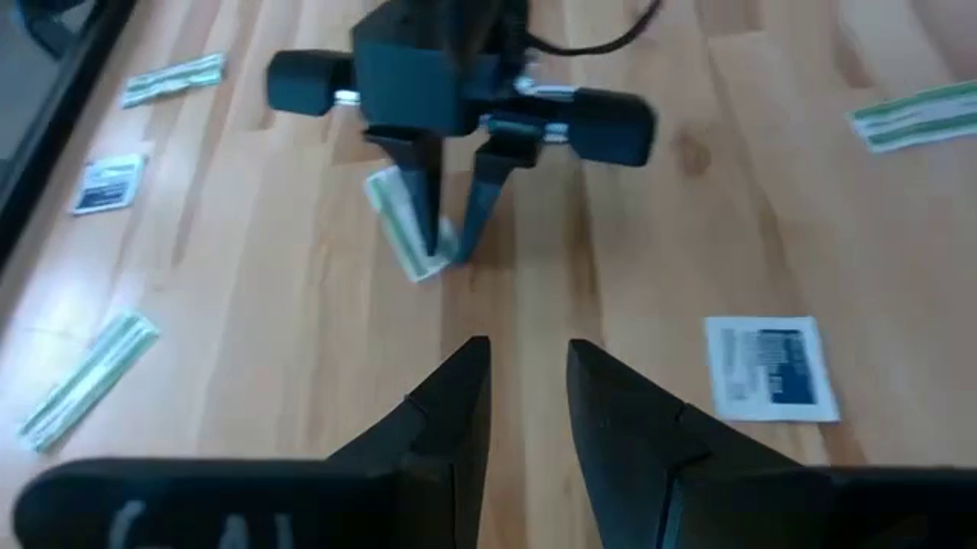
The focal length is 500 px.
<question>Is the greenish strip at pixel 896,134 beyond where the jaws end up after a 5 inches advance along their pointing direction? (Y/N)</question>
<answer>Y</answer>
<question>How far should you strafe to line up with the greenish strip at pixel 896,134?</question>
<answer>225 millimetres right</answer>
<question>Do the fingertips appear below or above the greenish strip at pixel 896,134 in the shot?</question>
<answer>below</answer>
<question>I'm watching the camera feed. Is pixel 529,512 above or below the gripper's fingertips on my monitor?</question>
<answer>below</answer>
